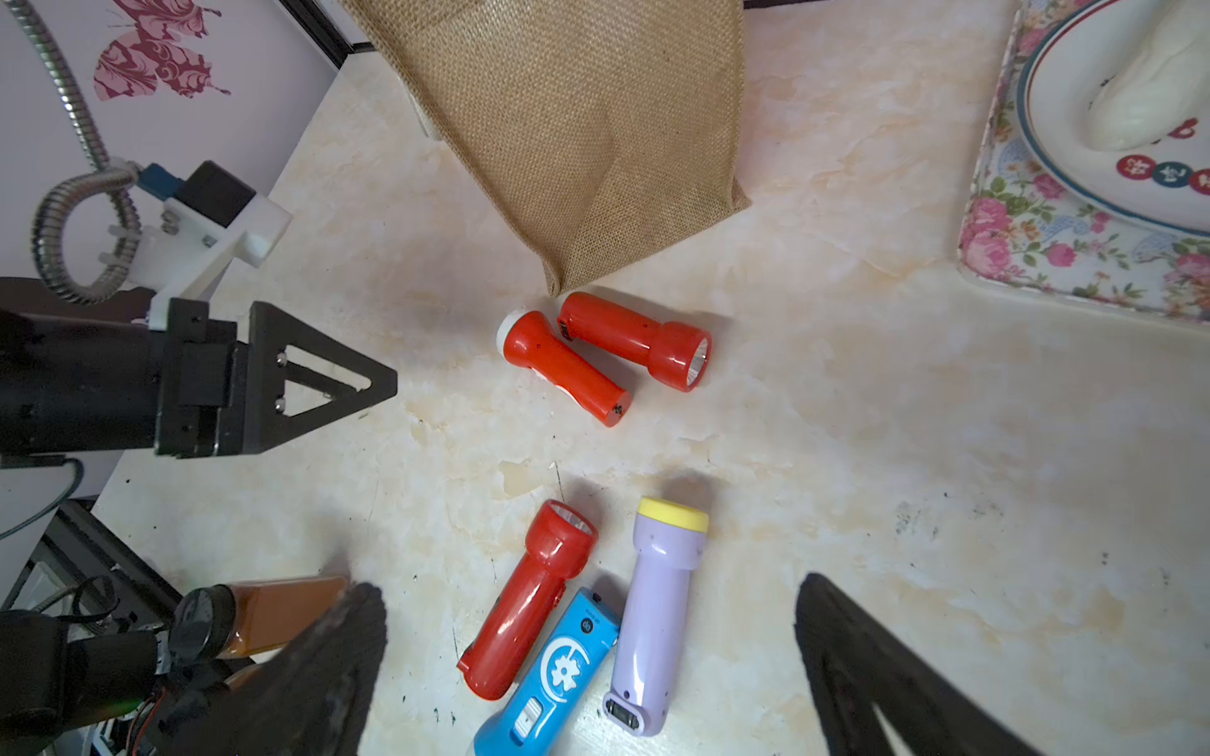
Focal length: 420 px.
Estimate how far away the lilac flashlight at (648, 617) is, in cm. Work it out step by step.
True size ≈ 3.7 cm
Edge pixels: (624, 613), (684, 624)
Size in the image = √((684 - 624)² + (624 - 613)²) = 61 px
Distance = focal length × true size / size in the image = 420 × 3.7 / 61 = 25.5 cm
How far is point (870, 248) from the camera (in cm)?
31.9
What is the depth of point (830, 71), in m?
0.381
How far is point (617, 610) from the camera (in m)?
0.295
